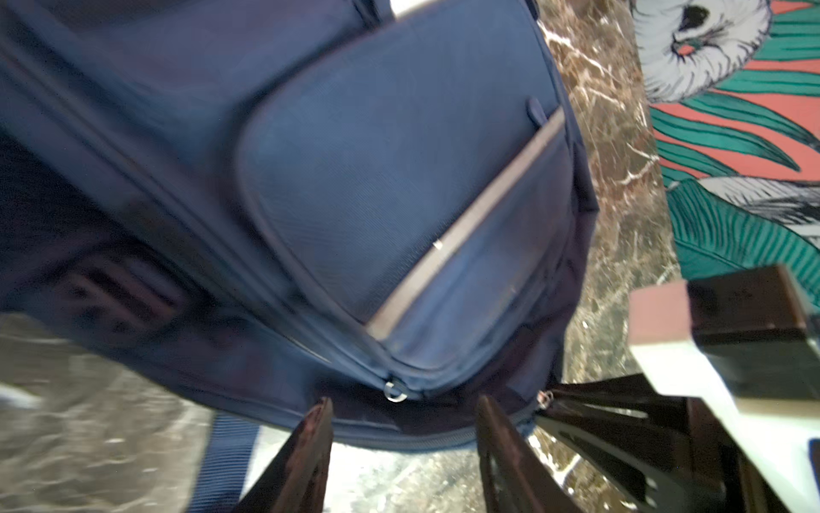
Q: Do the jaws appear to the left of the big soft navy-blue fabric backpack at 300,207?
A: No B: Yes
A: A
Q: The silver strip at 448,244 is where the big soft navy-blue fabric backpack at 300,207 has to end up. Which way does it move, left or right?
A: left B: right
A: B
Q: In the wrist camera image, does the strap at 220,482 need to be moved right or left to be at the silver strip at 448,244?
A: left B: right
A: B
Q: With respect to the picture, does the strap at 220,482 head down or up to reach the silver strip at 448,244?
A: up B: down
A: A
